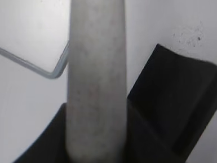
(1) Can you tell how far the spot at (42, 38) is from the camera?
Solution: 33 cm.
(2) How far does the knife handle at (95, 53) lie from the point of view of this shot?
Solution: 8 cm.
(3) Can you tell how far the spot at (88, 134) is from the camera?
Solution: Depth: 9 cm.
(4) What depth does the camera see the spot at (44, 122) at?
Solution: 35 cm from the camera.
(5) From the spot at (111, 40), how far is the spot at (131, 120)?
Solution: Roughly 3 cm.
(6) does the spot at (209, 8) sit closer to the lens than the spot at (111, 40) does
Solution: no
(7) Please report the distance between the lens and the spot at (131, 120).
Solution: Looks like 10 cm.
